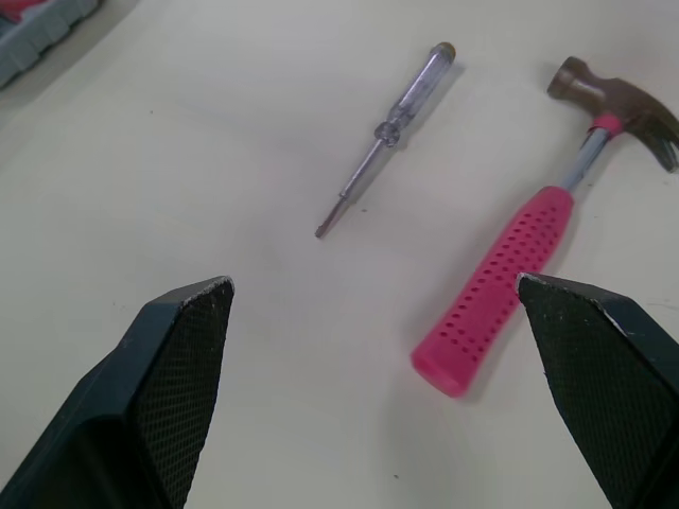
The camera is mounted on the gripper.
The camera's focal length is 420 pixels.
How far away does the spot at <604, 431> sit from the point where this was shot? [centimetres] ~7.1cm
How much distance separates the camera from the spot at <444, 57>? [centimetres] ~21.7cm
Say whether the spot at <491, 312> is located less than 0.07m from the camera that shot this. no
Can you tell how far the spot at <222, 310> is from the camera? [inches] ~3.6in
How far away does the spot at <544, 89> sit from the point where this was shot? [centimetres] ~21.0cm
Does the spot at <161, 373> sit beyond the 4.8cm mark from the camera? yes
